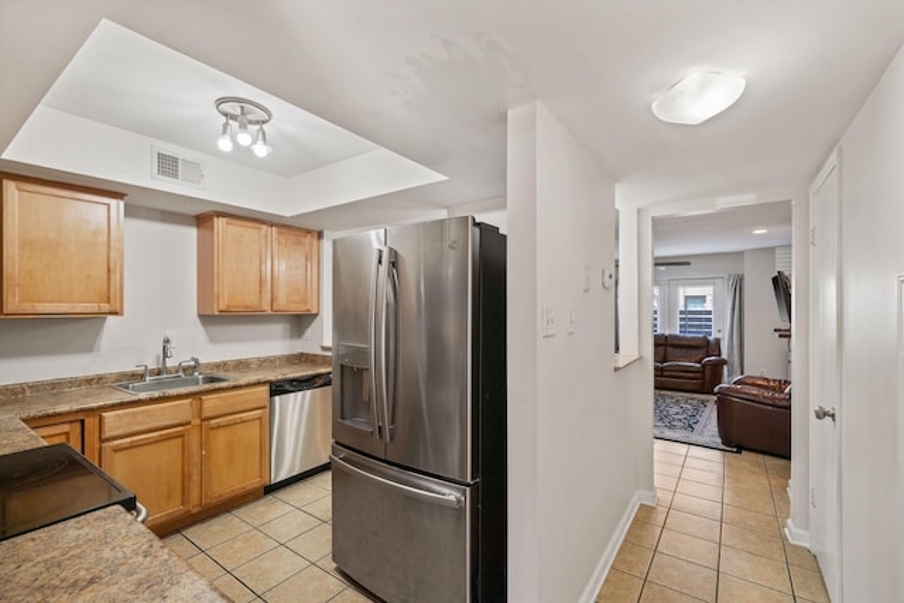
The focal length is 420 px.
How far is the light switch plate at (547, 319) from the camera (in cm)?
161.8
